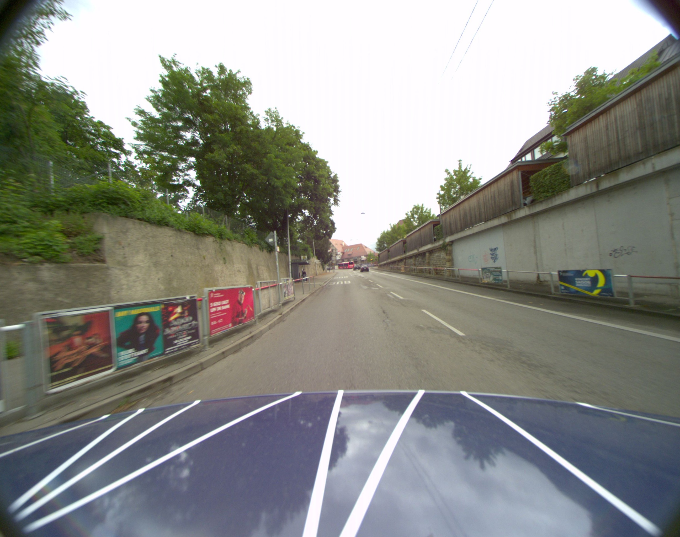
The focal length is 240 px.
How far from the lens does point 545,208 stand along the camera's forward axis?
36.7 feet

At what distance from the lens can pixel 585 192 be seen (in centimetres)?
928

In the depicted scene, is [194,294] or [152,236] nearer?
[152,236]

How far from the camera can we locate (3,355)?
2340 mm

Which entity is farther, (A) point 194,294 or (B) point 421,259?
(B) point 421,259

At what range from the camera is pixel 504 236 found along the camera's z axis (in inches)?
575

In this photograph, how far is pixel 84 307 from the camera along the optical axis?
5.79 metres

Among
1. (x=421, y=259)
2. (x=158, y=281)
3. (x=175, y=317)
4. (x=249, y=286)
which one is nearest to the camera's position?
(x=175, y=317)

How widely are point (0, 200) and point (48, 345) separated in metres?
6.49

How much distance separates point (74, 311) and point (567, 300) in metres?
15.0

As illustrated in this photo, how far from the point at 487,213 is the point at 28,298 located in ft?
65.7

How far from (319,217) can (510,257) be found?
826 inches

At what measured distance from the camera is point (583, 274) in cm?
832

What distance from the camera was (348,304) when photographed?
1055cm

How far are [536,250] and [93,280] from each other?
691 inches

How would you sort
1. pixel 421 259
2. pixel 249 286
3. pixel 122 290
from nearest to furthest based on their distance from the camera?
pixel 122 290
pixel 249 286
pixel 421 259

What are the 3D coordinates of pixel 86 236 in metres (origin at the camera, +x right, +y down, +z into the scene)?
(-6.97, -0.93, 6.53)

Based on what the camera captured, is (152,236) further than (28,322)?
Yes

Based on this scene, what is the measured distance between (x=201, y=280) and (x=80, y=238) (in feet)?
14.6

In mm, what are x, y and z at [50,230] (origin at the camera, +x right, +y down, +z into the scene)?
(-6891, -962, 5652)

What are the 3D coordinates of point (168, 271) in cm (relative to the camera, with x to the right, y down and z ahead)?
(-633, 2, 873)

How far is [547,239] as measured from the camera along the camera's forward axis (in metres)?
11.6

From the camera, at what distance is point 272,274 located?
21.0 meters
